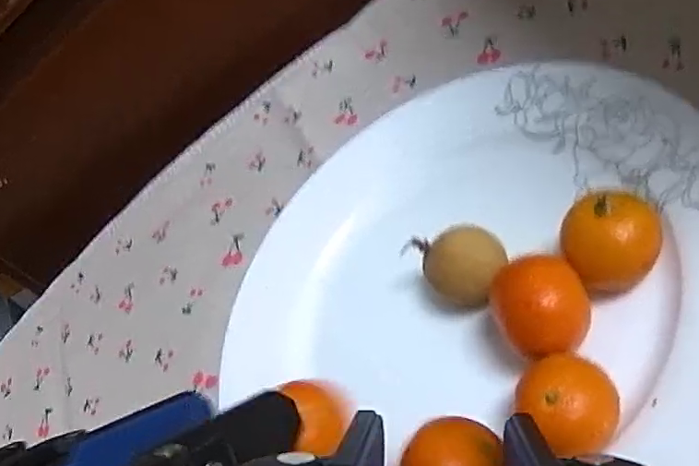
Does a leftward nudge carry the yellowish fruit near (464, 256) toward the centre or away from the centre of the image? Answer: toward the centre
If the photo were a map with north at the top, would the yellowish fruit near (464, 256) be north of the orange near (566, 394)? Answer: yes
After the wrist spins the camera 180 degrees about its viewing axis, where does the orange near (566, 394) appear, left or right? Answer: left
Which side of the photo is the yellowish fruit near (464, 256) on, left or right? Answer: right
